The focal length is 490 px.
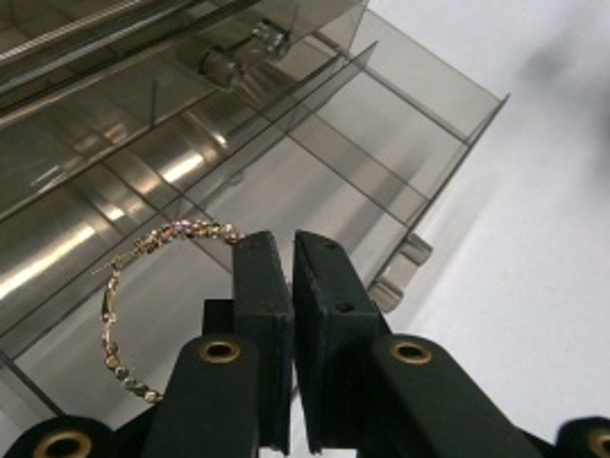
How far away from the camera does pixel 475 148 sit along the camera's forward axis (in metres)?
0.317

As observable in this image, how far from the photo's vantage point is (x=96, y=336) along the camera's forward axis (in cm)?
17.8

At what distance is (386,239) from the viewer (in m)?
0.252

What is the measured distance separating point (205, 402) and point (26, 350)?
0.140 m

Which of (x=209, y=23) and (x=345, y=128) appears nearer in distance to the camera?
(x=209, y=23)

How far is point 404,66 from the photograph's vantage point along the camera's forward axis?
0.817ft

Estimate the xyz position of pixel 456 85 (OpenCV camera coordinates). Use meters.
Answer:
(0.069, -0.067, 0.241)

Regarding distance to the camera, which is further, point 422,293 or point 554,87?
point 554,87

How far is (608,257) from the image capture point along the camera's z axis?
0.290 meters

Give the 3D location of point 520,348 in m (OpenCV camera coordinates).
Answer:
(0.096, 0.054, 0.235)

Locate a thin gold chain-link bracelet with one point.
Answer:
(121,311)

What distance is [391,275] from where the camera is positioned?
176 mm

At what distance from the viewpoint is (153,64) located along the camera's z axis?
13.1cm

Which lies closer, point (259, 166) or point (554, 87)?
point (259, 166)

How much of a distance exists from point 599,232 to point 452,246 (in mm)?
100

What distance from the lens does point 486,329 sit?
0.773ft

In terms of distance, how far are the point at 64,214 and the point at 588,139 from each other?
0.335 m

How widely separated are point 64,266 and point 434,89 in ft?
0.617
